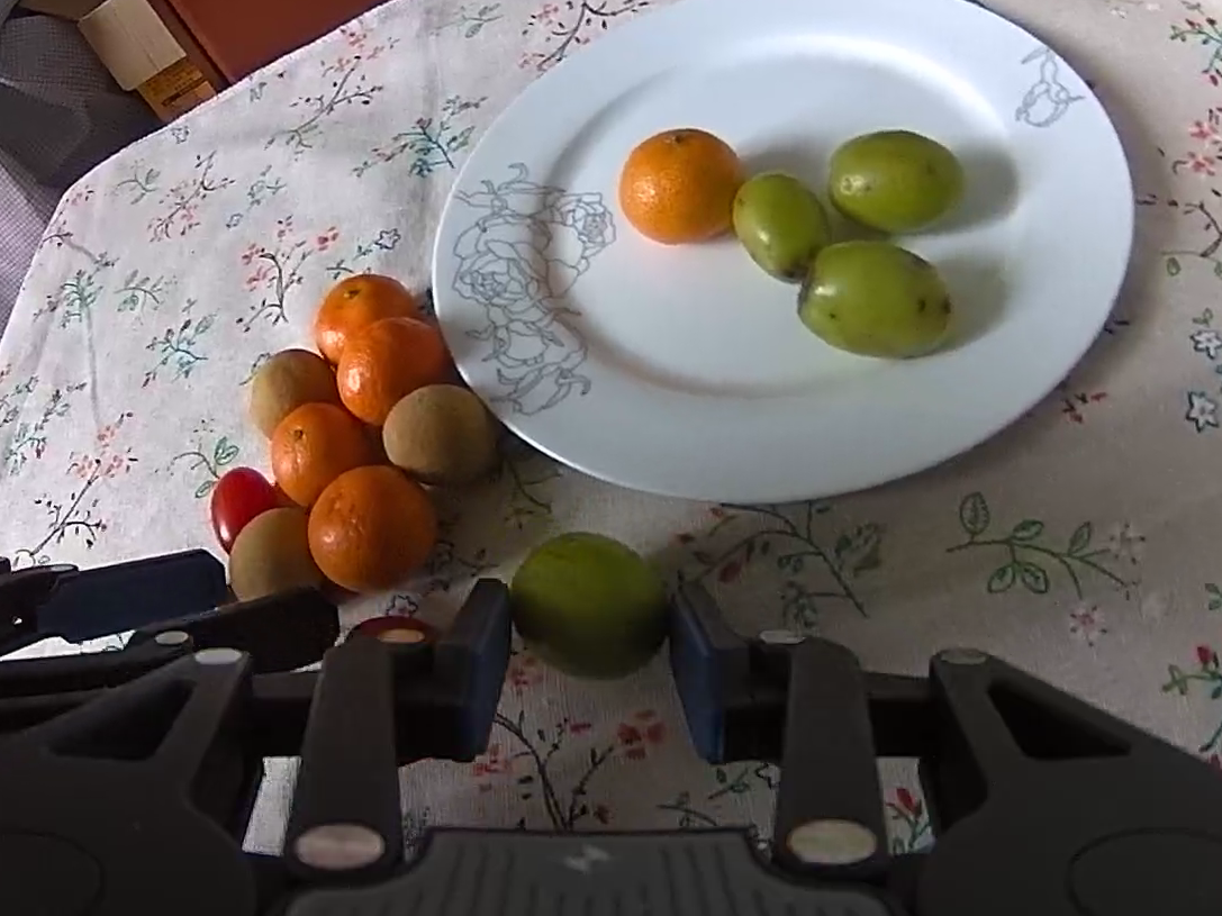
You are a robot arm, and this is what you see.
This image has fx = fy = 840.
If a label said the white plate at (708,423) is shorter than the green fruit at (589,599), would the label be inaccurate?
yes
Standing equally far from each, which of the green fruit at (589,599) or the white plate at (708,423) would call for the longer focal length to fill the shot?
the green fruit
